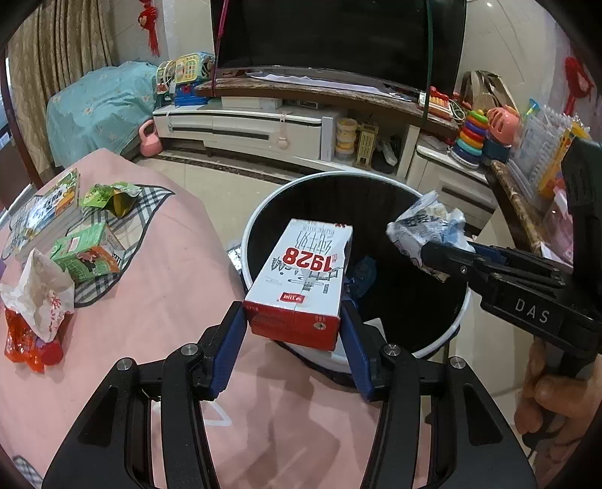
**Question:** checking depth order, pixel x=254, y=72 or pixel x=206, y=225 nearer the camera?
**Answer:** Pixel x=206, y=225

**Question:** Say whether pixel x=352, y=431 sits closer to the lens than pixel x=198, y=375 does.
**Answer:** No

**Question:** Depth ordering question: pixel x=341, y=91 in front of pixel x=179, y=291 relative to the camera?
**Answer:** No

